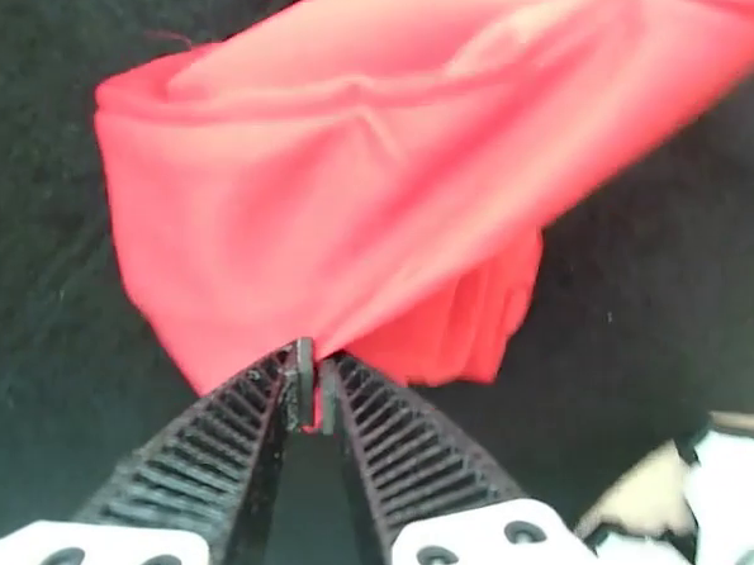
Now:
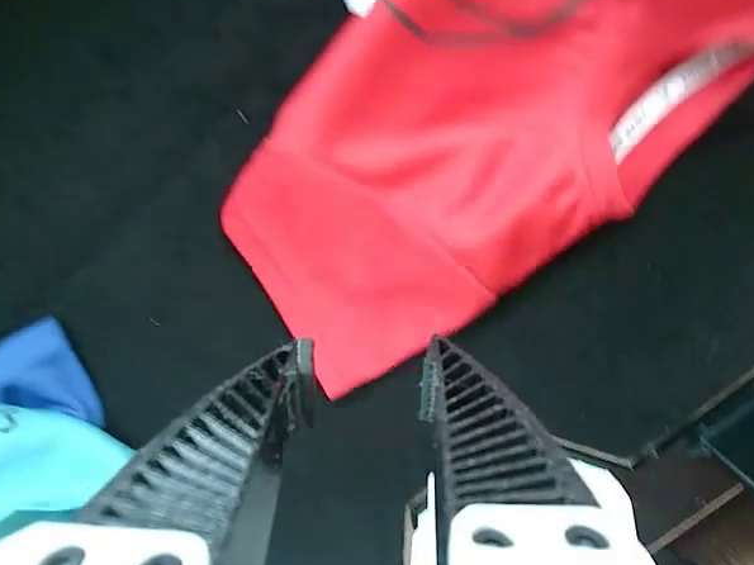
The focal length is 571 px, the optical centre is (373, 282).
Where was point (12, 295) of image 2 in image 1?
out of view
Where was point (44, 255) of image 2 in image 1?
out of view
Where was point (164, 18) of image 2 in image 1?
out of view
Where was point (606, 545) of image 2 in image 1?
on the gripper
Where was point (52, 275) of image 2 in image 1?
out of view
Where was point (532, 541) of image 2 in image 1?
on the gripper
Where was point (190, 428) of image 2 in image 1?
on the gripper
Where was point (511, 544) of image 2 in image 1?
on the gripper
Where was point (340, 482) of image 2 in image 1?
out of view
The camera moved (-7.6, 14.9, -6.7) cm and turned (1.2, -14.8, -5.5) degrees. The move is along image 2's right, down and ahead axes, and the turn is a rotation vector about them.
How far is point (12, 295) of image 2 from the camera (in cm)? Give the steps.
Match in image 1: out of view, so can't triangulate
Depth: about 37.8 cm
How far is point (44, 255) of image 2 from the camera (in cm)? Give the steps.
Match in image 1: out of view, so can't triangulate
Depth: about 37.1 cm
